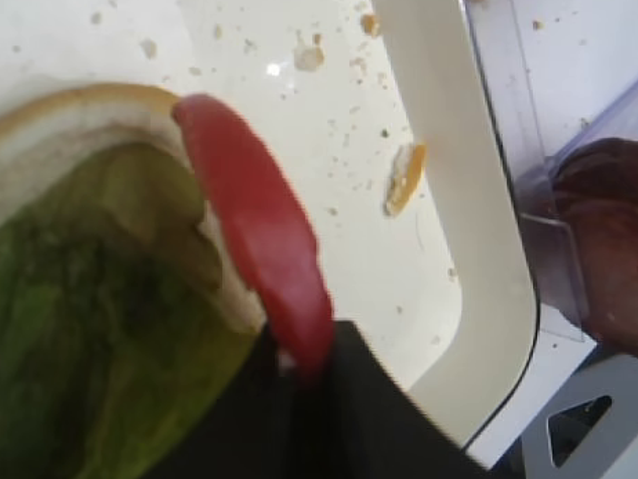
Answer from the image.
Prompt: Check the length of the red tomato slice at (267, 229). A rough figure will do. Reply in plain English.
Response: I'd guess 46 mm.

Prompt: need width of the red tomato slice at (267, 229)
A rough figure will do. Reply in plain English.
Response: Best guess: 12 mm.

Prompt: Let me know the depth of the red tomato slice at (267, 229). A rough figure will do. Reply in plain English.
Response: Close to 95 mm.

